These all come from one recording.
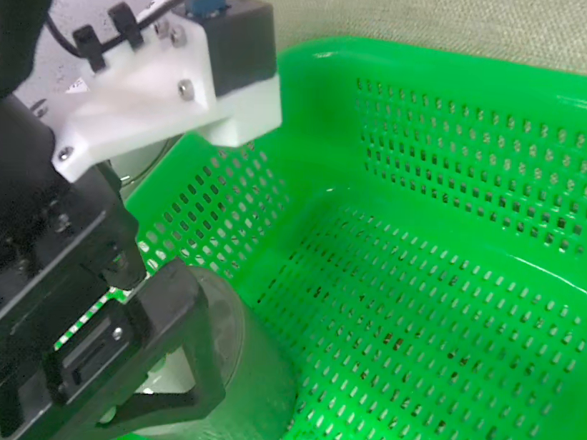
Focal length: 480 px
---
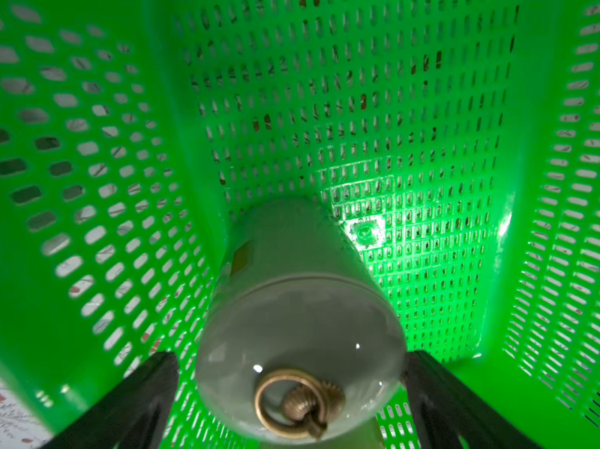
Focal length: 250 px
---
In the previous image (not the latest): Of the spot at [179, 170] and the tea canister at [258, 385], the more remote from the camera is the spot at [179, 170].
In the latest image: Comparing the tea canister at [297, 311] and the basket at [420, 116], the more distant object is the basket.
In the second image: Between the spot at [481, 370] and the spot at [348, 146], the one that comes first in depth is the spot at [348, 146].
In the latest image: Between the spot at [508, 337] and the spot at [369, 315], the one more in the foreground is the spot at [369, 315].
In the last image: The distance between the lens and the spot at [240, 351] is eight centimetres.
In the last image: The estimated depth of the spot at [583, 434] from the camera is sixteen centimetres.
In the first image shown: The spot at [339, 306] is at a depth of thirty-one centimetres.
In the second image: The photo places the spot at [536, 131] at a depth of fifteen centimetres.
